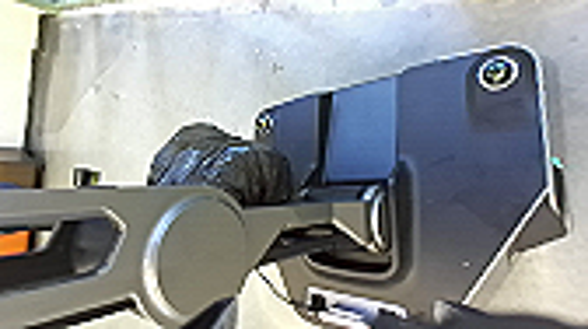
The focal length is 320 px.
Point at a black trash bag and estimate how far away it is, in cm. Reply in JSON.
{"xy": [204, 159], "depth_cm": 53.8}
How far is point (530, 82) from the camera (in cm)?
45.5
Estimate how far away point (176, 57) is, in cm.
156.4
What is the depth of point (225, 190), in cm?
48.5
